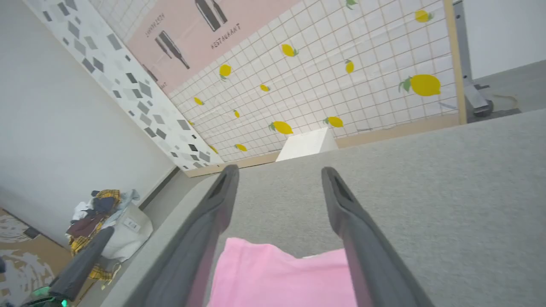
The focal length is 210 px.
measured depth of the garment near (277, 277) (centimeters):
23
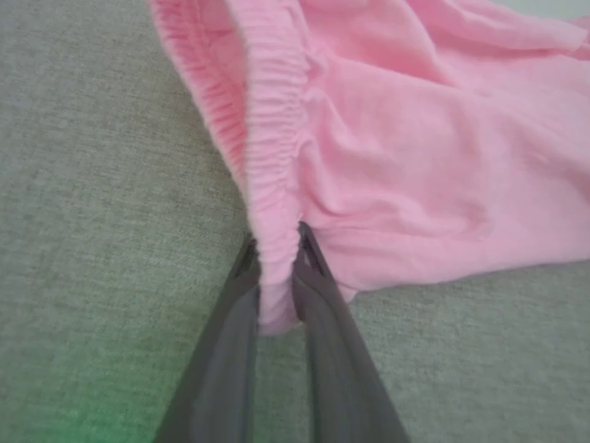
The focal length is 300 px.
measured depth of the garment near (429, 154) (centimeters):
11
